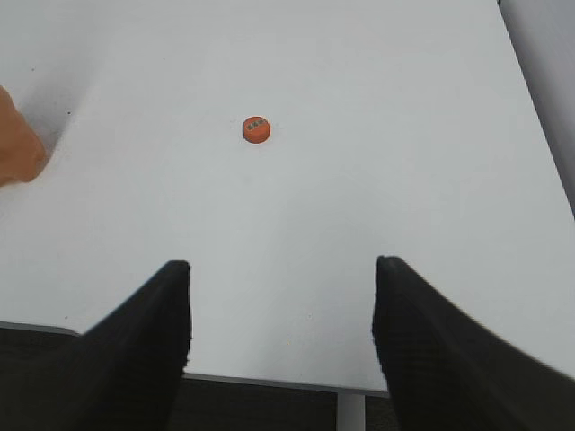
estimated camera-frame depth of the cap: 45.9 cm
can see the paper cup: Nope
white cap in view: Nope
